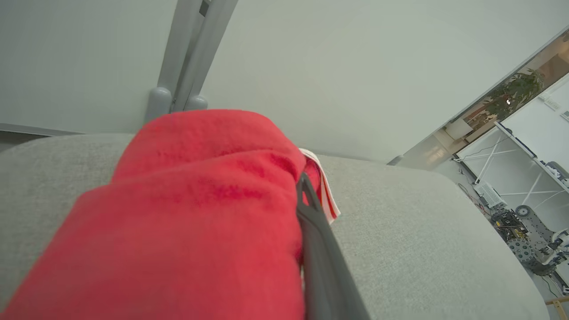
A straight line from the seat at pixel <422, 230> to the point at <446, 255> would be 4.8 cm long.
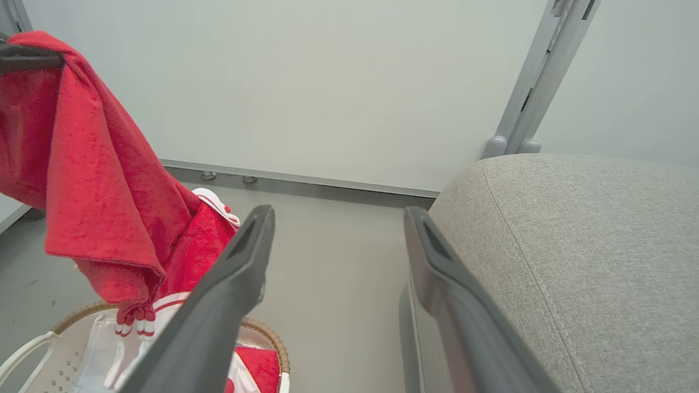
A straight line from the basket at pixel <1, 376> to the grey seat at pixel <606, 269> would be 57.7 cm long.
